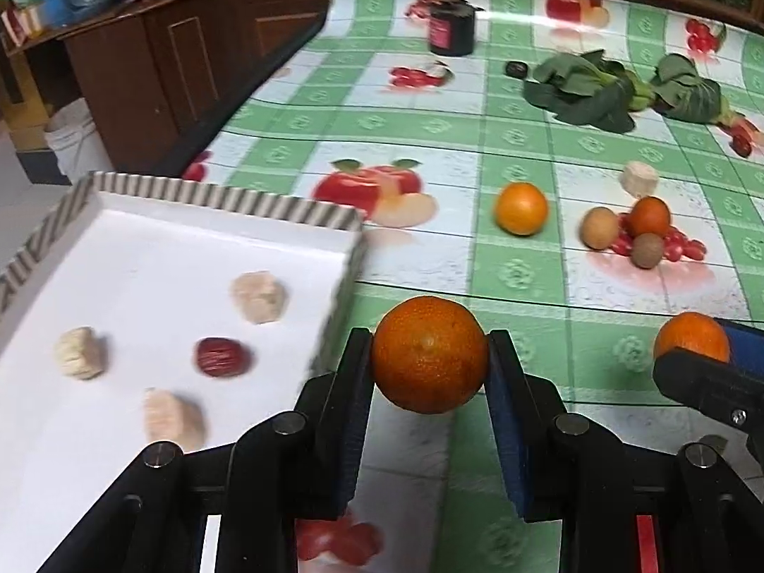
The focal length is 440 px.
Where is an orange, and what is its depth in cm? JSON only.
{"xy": [430, 347], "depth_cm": 10.8}
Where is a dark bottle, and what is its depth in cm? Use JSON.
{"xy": [450, 16], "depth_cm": 45.4}
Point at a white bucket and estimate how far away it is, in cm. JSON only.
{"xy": [70, 134], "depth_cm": 126.8}
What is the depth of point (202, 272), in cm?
24.3
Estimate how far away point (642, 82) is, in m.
0.40
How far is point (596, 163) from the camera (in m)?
0.34
